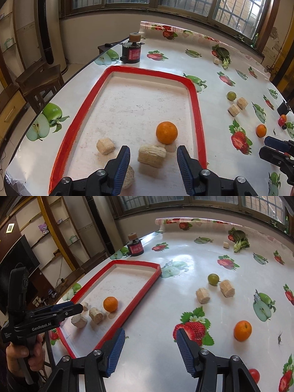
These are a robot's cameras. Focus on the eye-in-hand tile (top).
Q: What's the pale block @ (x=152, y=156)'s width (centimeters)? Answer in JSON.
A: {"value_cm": 3.6}
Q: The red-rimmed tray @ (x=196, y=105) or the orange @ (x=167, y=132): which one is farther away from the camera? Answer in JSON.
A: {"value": "red-rimmed tray"}
